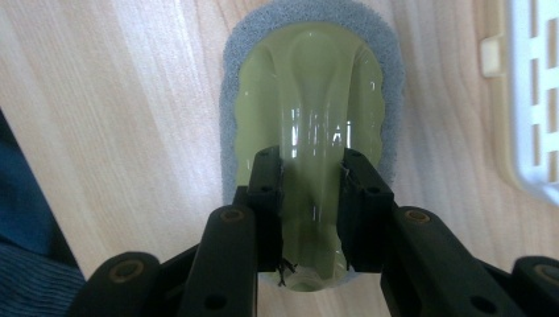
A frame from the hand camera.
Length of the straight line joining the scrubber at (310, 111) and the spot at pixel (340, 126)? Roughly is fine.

Roughly 1 cm

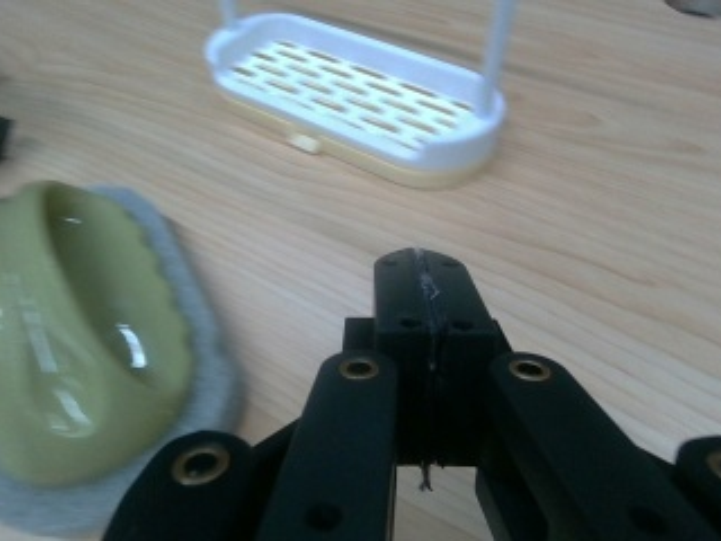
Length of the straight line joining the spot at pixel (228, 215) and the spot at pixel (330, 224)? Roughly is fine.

Roughly 5 cm

